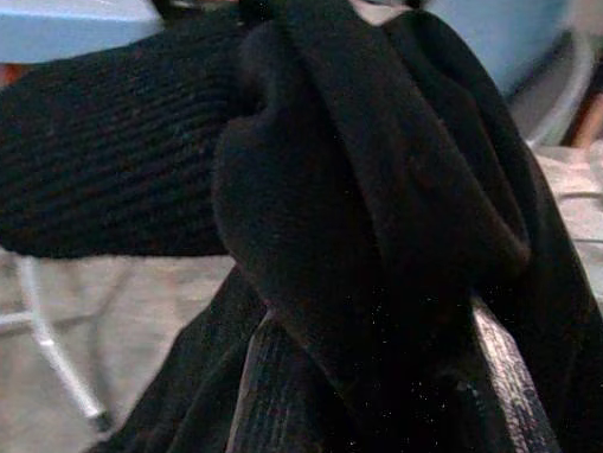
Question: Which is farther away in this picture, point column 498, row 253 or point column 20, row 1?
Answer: point column 20, row 1

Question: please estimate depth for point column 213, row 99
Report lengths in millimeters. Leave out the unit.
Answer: 69

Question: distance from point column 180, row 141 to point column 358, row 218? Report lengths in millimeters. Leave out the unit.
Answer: 27

